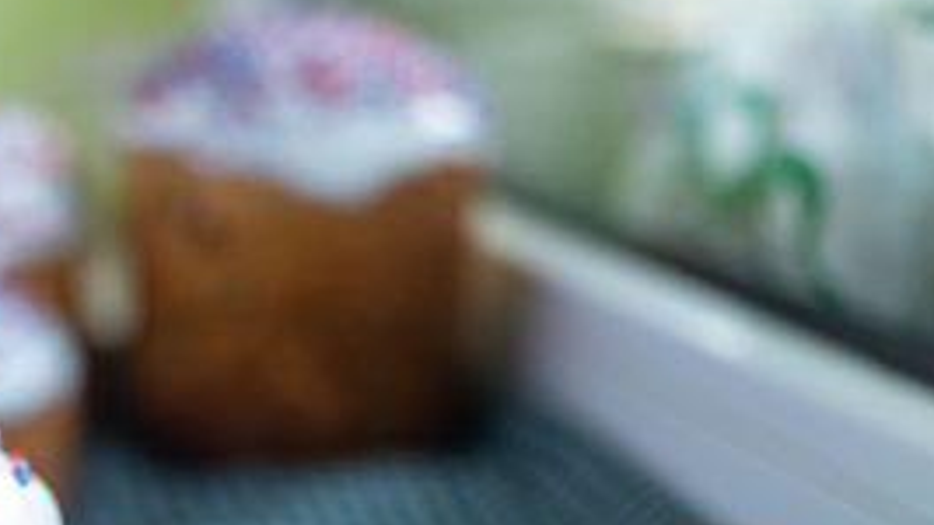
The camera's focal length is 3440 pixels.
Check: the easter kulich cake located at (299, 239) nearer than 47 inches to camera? yes
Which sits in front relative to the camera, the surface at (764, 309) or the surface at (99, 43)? surface at (764, 309)
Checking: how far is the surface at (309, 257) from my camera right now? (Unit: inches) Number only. 34.4
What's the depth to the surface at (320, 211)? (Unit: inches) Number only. 34.1
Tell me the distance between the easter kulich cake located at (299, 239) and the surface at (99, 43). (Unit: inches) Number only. 11.6
